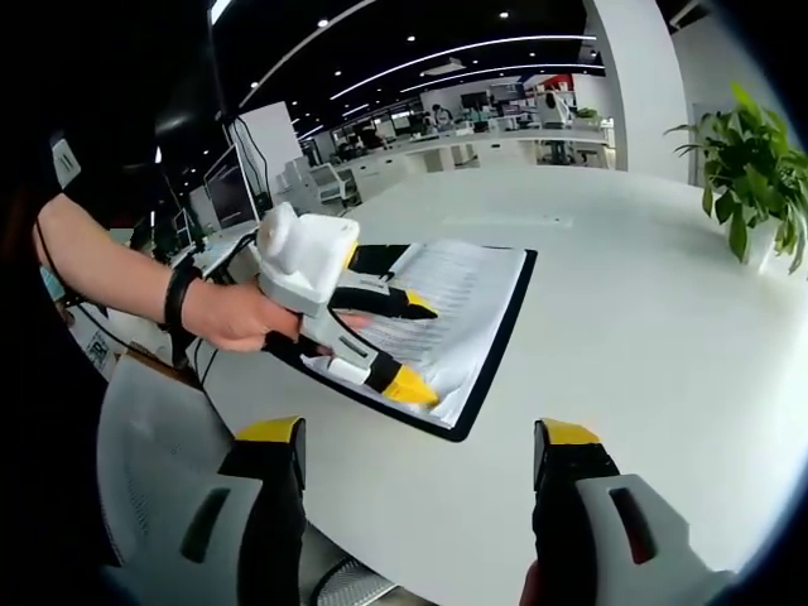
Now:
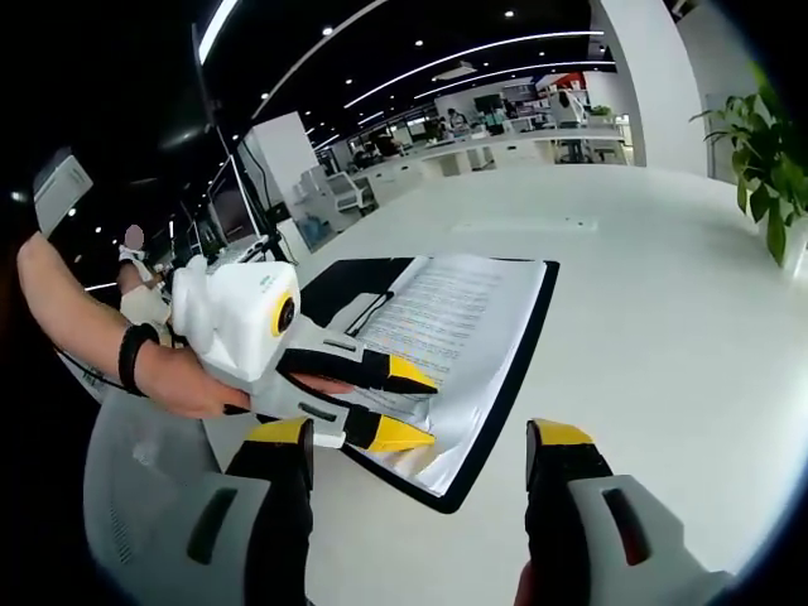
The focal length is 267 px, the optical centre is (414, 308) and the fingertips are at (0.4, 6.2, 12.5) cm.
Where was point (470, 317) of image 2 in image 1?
[462, 291]
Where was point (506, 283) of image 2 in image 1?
[492, 266]
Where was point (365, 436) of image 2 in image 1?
[386, 378]
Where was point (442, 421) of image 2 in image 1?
[445, 367]
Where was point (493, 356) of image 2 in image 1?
[483, 320]
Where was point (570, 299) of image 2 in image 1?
[547, 286]
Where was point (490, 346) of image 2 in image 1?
[480, 313]
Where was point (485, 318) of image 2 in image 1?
[474, 293]
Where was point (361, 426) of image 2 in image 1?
[385, 366]
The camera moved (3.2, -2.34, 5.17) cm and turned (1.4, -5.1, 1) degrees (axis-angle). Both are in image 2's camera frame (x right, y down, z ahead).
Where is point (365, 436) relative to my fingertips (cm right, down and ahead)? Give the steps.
In image 1: (386, 378)
Lens distortion: too large to triangulate
Estimated depth ~ 16.0 cm
Right of the camera ~ -3.2 cm
Down from the camera ~ 8.4 cm
Offset = (right, down, depth) - fingertips = (-3.2, 8.4, 16.0) - (0.4, 6.2, 12.5) = (-3.6, 2.2, 3.5) cm
Between the fingers? no
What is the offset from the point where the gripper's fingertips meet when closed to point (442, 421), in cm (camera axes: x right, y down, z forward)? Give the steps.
In image 1: (445, 367)
Lens distortion: too large to triangulate
Estimated depth ~ 19.0 cm
Right of the camera ~ 2.1 cm
Down from the camera ~ 8.6 cm
Offset = (right, down, depth) - fingertips = (2.1, 8.6, 19.0) - (0.4, 6.2, 12.5) = (1.7, 2.4, 6.5) cm
Between the fingers? no
